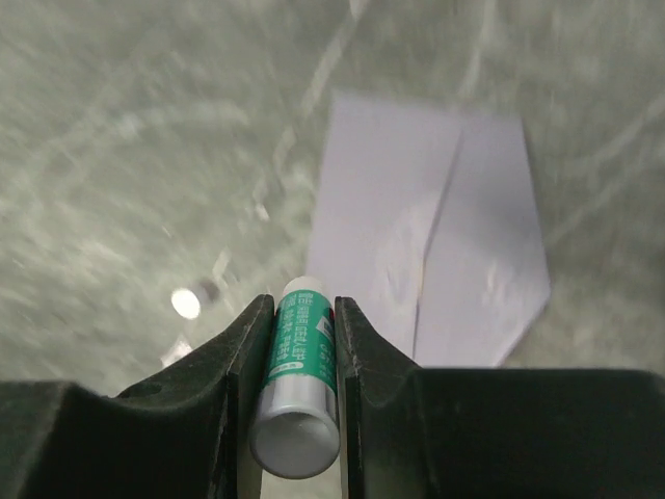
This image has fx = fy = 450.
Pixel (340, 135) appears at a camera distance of 32.3 cm.
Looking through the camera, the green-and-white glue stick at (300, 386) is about 10.1 cm away.
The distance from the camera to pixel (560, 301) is 31.9 cm.
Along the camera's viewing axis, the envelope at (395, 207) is 32.3 cm out.
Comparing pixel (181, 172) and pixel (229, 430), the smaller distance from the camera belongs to pixel (229, 430).
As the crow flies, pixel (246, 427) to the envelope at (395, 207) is 24.6 cm.
